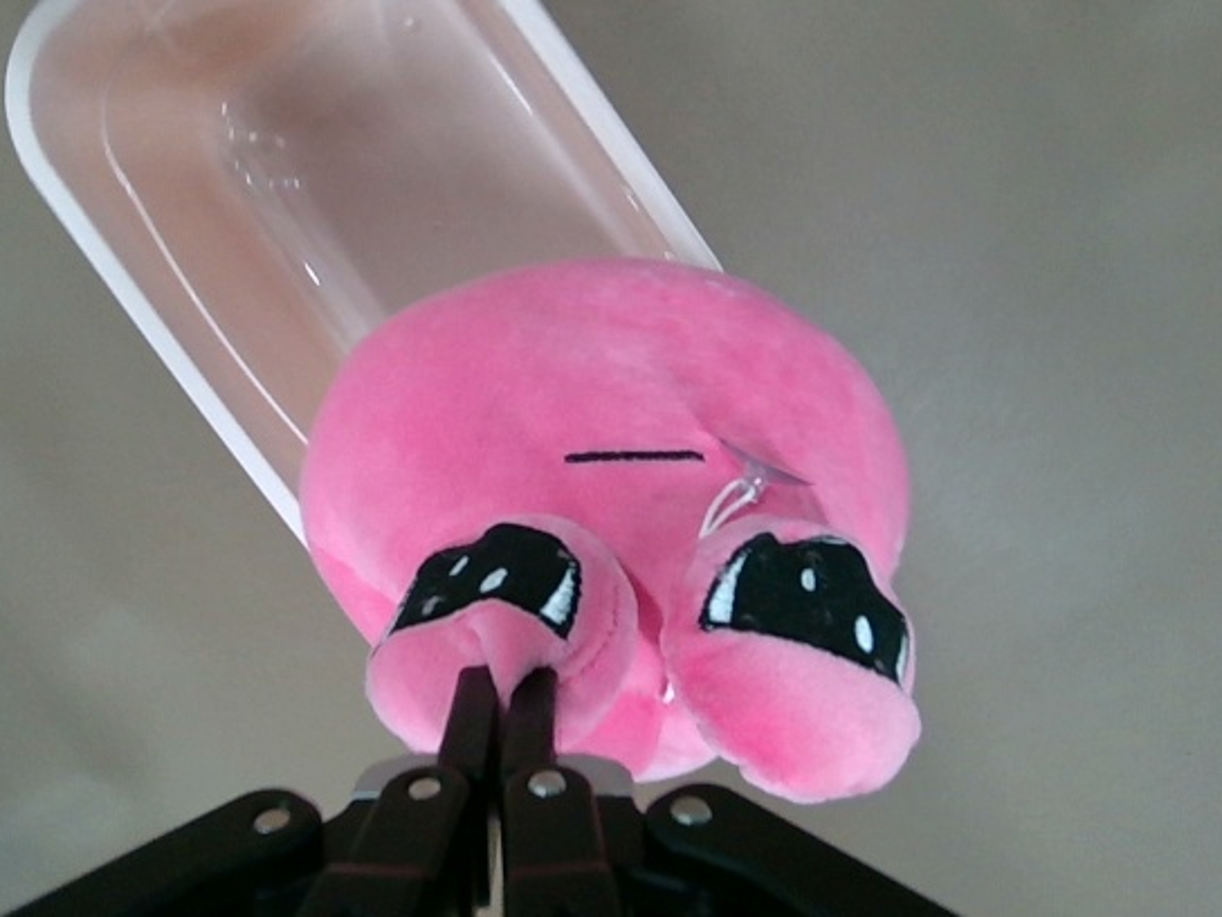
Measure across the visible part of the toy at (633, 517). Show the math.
Actual size ≈ 15.7 cm
Edge pixels: (303, 472), (899, 554)
Size in pixels = √((899 - 303)² + (554 - 472)²) = 602 px
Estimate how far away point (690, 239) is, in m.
0.378
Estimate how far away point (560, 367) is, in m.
0.222
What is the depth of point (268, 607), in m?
0.588
